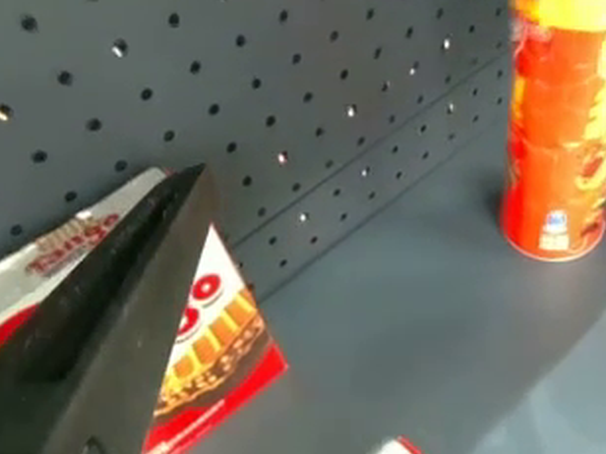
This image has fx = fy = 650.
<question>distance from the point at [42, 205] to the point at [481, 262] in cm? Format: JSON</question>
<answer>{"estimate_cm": 23.9}</answer>
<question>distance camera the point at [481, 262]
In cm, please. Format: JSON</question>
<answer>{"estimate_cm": 38.4}</answer>
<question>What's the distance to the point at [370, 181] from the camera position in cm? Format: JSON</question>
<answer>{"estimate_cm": 40.8}</answer>
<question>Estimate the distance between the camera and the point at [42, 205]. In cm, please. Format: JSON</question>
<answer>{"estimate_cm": 29.1}</answer>
